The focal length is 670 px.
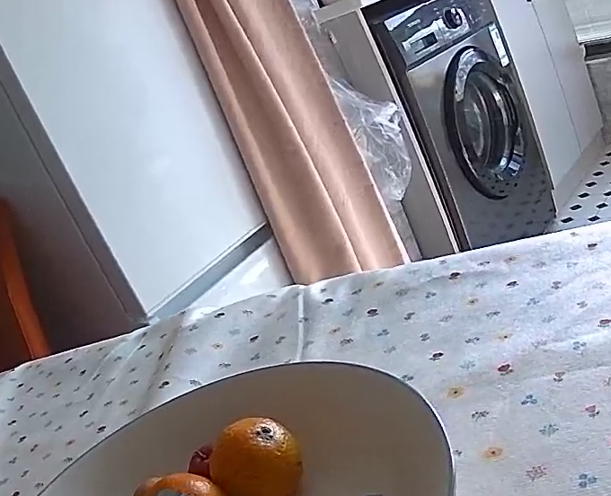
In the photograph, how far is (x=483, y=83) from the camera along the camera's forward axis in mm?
1796

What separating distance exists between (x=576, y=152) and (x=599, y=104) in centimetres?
37.0

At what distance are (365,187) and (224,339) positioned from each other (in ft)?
2.964

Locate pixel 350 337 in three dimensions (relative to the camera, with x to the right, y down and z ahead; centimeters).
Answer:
(2.7, 5.2, 38.9)

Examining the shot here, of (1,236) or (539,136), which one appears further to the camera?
(539,136)

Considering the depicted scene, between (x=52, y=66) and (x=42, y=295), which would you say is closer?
(x=52, y=66)

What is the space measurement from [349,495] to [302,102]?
1.064 metres

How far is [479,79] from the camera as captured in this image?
1.788m

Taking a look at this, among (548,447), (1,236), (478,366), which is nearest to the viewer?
(548,447)

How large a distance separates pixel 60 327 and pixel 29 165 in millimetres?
321

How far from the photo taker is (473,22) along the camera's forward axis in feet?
5.908

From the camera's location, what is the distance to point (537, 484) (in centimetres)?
22.3

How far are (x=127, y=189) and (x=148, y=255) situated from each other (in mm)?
113

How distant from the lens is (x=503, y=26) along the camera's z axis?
1.937 m

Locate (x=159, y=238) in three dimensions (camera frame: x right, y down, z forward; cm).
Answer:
(-23.7, -1.8, 108.1)

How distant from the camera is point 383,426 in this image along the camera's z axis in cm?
24.8

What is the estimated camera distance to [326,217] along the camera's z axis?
1.250 meters

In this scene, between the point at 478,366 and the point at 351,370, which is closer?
the point at 351,370

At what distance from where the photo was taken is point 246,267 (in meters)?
1.199

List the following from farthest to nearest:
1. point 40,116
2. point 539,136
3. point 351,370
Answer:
point 539,136 > point 40,116 > point 351,370

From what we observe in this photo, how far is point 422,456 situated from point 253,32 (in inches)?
42.58

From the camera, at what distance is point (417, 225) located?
62.63 inches

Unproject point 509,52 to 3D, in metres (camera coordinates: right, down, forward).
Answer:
(0.619, -0.610, 1.933)
